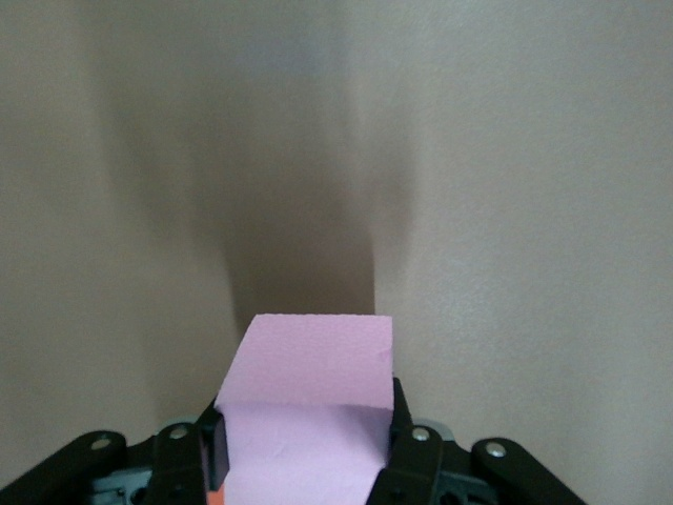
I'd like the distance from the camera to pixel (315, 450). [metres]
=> 0.122
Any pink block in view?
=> yes
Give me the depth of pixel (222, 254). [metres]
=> 0.205
